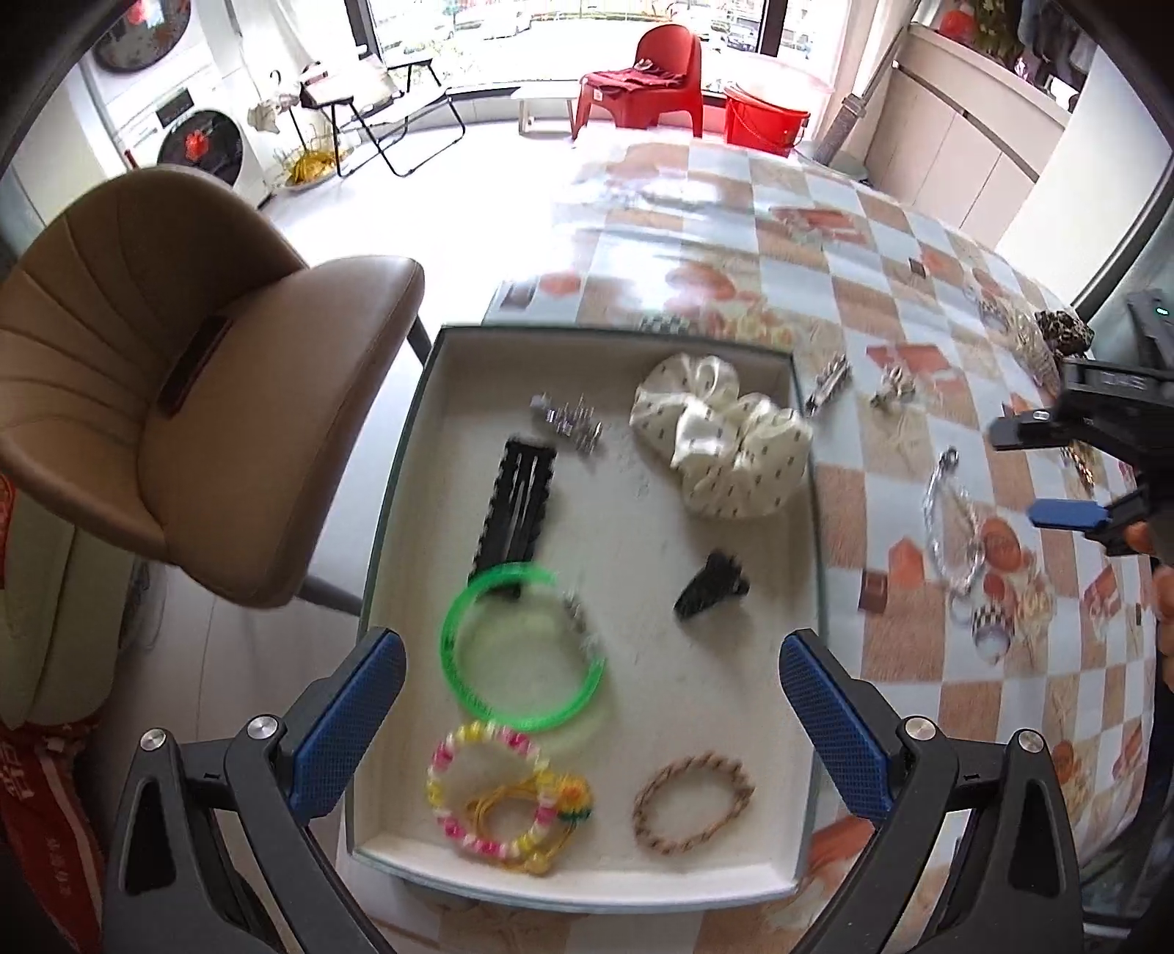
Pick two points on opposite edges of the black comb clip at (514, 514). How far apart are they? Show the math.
Actual size ≈ 2.9 cm
Endpoints: (488, 507), (543, 522)
Size in the image = √((543 - 488)² + (522 - 507)²) = 57 px
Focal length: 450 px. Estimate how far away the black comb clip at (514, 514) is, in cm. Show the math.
Distance = focal length × actual size / size in the image = 450 × 2.9 / 57 = 22.9 cm
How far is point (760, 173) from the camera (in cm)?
36.8
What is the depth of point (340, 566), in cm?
80.0
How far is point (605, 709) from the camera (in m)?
0.199
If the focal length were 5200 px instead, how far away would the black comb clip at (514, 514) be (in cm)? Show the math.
Distance = focal length × actual size / size in the image = 5200 × 2.9 / 57 = 264.6 cm
